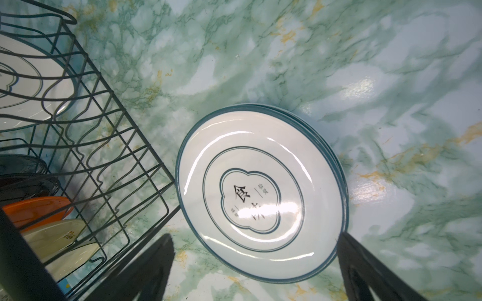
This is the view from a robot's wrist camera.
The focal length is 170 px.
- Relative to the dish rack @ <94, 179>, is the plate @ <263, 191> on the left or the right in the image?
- right
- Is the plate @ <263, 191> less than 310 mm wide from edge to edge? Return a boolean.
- true
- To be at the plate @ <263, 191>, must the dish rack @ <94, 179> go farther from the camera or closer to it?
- closer
